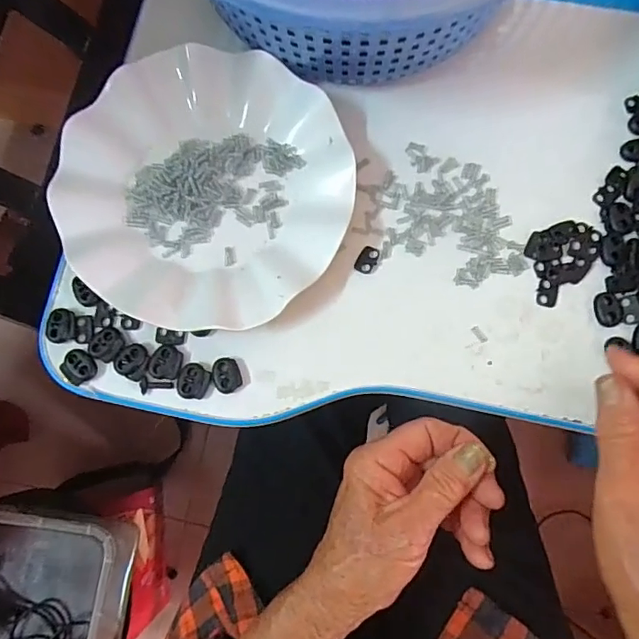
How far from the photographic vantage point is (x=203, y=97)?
34.5cm

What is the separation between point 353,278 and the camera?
328mm

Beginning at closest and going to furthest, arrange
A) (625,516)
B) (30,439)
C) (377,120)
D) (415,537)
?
(625,516) → (415,537) → (377,120) → (30,439)

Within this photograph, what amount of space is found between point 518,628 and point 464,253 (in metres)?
0.278

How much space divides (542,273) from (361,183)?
12.9 centimetres

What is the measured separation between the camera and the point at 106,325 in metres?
0.323

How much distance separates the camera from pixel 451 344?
1.043 feet

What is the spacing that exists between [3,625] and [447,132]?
68.0 cm

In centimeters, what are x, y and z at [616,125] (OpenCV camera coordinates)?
(19.8, -12.9, 34.5)

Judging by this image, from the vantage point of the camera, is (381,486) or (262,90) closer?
(381,486)

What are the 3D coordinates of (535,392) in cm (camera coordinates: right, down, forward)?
(13.0, 4.4, 31.0)

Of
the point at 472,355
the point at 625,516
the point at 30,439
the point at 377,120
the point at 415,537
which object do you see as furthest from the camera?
the point at 30,439

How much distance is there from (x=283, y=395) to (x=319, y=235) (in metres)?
0.101

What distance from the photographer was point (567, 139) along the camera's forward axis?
0.347 m

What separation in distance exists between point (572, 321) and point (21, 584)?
63.4 cm

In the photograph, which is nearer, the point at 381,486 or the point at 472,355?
the point at 381,486

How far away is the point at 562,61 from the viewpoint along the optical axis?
0.360 metres

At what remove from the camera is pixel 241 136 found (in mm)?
341

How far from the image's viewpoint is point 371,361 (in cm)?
31.9

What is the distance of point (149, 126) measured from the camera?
34.4 cm

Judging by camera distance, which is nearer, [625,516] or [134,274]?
[625,516]

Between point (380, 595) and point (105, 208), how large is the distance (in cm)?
27.9

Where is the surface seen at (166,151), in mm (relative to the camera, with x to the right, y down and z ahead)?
(-101, -111, 343)
